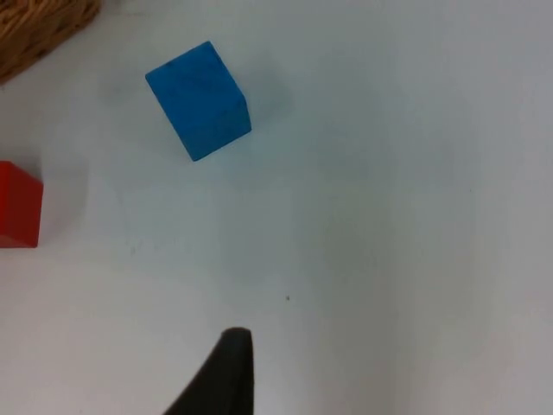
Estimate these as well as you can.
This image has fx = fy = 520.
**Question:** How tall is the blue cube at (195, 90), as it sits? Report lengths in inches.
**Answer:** about 1.9 in

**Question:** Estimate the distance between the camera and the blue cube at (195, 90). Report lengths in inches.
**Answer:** about 13.6 in

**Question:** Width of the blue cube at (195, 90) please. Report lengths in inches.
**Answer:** about 1.9 in

